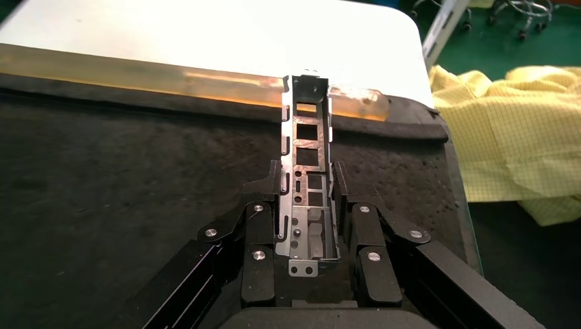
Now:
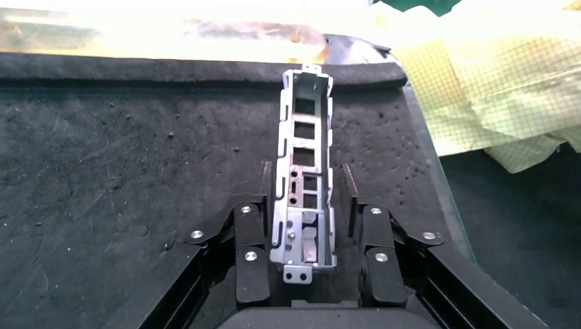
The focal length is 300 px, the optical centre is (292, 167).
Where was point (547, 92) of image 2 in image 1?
[573, 161]
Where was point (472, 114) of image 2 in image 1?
[506, 171]
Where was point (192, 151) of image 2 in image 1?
hidden
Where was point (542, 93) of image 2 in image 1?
[570, 161]
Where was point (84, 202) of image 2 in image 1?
[224, 194]
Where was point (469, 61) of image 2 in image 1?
[507, 127]
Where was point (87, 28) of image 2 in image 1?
[233, 82]
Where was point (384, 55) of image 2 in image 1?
[434, 117]
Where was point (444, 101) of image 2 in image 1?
[483, 156]
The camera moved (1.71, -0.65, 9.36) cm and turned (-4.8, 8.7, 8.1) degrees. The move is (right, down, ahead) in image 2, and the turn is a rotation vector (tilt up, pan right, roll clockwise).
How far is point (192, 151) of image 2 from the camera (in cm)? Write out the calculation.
Match in image 1: hidden, so can't triangulate
Estimated depth ≈ 18.9 cm
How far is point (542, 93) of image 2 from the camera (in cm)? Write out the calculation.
Match in image 1: (570, 161)
Lens distortion: small
Without the rotation = (570, 161) rotated by (4.8, -8.7, -8.1) degrees = (493, 106)
Parallax in x = 493 - 542 = -49 px
Pixels from centre = 493 - 292 = 201 px
Depth = (focal length · move right - pixels from centre · move ahead) / parallax = (300 · 1.71 - 201 · 9.36) / (-49) = (513 - 1881.36) / (-49) = -1368.36 / (-49) = 27.9 cm
